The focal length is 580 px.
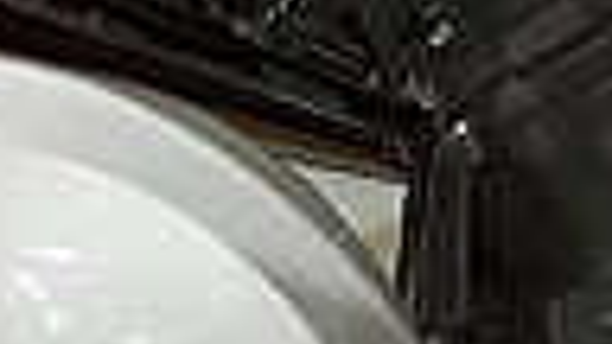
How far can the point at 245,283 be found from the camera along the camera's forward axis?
130mm

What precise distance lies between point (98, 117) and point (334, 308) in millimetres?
54

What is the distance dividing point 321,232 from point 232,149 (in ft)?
0.072

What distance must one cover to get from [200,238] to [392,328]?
1.88 inches

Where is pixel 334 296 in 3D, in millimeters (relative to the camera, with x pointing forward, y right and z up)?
(106, 5, -23)

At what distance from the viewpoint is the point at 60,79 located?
99 mm

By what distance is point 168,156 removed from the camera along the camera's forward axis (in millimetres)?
98

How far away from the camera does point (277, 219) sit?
0.333ft

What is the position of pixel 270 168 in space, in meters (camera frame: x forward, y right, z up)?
(0.106, -0.007, 0.001)

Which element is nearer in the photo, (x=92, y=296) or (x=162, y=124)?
(x=162, y=124)

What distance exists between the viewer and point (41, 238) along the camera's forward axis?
0.448 ft

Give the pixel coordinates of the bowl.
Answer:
(41,308)

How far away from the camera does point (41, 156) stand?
0.116m

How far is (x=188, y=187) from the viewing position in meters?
0.101

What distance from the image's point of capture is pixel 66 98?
3.90 inches

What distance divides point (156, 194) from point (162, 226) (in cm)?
2.9
